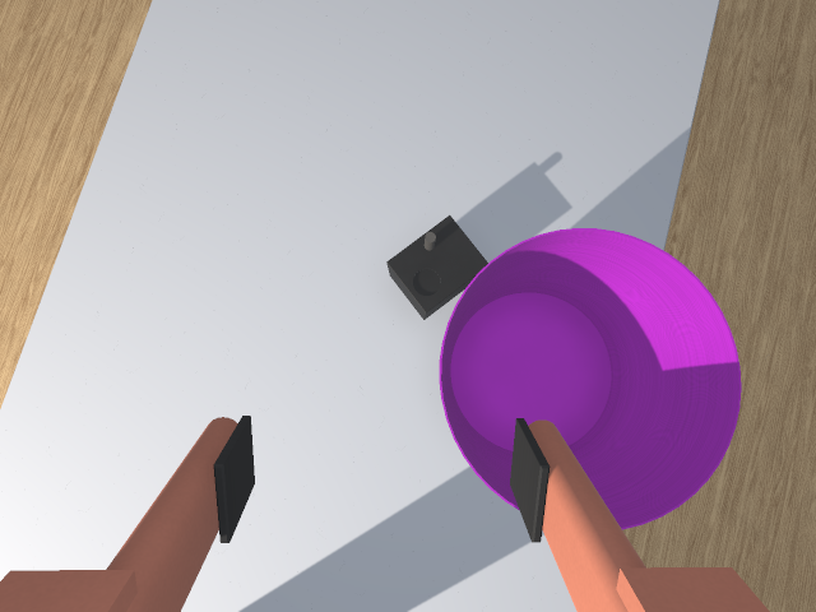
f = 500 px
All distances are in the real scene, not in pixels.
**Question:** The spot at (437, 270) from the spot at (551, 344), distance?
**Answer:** Approximately 15.7 cm

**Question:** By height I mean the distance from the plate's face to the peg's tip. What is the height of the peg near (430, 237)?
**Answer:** Approximately 3.1 cm

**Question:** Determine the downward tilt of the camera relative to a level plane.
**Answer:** Approximately 83 deg

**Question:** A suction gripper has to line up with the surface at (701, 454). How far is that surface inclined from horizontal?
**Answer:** Approximately 87 deg

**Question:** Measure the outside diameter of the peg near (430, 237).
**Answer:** Approximately 1.0 cm

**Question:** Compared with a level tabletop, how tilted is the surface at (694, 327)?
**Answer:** Approximately 85 deg

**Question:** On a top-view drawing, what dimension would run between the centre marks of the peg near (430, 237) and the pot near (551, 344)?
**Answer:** Approximately 16.5 cm

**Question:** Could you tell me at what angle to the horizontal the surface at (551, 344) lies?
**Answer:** Approximately 0 deg

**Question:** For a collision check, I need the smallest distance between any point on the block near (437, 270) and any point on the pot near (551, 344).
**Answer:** Approximately 1.6 cm

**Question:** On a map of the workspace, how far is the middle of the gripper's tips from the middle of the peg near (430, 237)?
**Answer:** Approximately 14.3 cm

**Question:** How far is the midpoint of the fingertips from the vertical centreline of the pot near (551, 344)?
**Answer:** Approximately 13.7 cm

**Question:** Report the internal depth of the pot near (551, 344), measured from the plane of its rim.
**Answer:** Approximately 17.7 cm

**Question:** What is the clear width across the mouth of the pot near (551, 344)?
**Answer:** Approximately 21.3 cm

